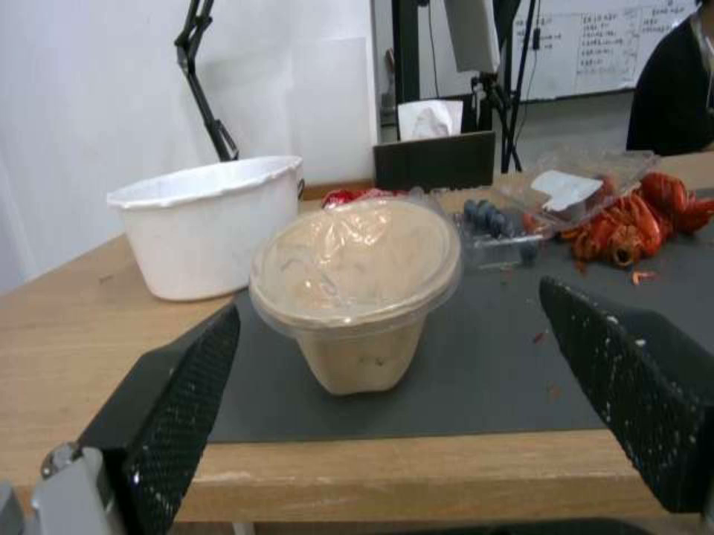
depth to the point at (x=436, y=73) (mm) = 2454
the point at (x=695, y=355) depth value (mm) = 74
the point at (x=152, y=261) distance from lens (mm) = 374
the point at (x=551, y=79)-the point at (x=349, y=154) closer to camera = point at (x=349, y=154)
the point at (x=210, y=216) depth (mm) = 355
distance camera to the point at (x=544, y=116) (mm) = 2597
